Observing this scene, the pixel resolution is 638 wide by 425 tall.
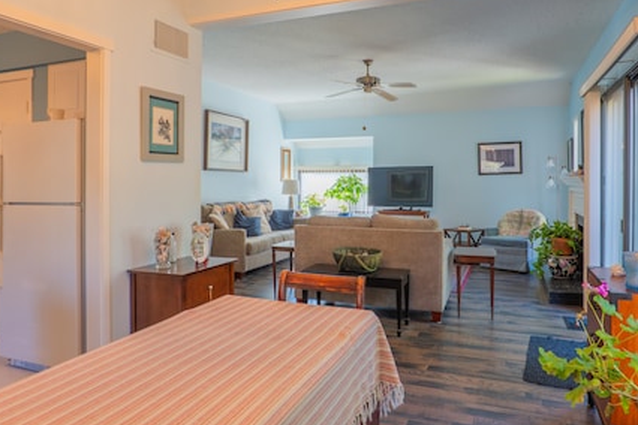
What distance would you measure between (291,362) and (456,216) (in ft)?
23.1

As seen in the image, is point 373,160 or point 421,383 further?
point 373,160

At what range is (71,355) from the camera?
10.2ft

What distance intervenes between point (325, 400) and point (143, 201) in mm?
2365

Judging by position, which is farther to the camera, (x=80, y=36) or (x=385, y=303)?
(x=385, y=303)

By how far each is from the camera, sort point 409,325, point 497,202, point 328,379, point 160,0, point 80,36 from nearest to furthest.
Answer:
1. point 328,379
2. point 80,36
3. point 160,0
4. point 409,325
5. point 497,202

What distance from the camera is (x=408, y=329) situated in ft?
12.9

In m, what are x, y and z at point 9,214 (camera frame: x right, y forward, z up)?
(-2.17, 3.25, -0.01)

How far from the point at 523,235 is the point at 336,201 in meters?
3.69

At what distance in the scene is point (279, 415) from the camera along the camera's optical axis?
101 cm

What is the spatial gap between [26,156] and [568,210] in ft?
21.3

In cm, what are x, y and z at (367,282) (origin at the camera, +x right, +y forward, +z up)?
(43, 391, -60)

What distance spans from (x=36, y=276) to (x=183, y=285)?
43.1 inches

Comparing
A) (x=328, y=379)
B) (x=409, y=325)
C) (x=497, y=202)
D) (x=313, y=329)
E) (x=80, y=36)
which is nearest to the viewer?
(x=328, y=379)

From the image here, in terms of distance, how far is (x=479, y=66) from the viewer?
5.86 meters

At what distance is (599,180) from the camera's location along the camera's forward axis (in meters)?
3.88

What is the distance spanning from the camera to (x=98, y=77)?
2.83 metres

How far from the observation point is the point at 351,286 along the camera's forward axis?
2.06m

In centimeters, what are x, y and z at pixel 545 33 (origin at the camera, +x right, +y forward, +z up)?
(239, 449, 189)

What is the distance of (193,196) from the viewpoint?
361cm

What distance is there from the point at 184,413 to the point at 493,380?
2490 mm

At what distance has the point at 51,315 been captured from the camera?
3097 millimetres
